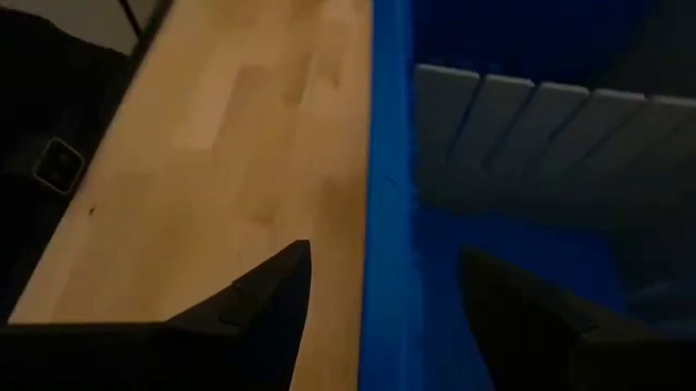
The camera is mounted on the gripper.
- If you stretched a string from the spot at pixel (x=376, y=65) straight to the spot at pixel (x=603, y=341), how long would it be?
- 6.6 inches.
- Give me the depth of the spot at pixel (x=496, y=288).
- 3.2 inches.
- Find the real distance, not the image one, between the spot at pixel (x=168, y=91) and the spot at pixel (x=551, y=169).
- 16.2 inches.
- does the camera sit more than 5 inches from the spot at pixel (x=376, y=65)
True or false?
- True.
- In three-dimensional space, how far apart are the spot at pixel (x=496, y=288) and the spot at pixel (x=75, y=39)?
- 22.0 inches.
- Determine whether the spot at pixel (x=551, y=169) is positioned farther from the camera than the spot at pixel (x=75, y=39). True or false?
- False.
- What is the distance between the camera and the spot at pixel (x=603, y=341)?
- 2.1 inches.
- Find the depth of the spot at pixel (x=77, y=70).
- 16.3 inches.
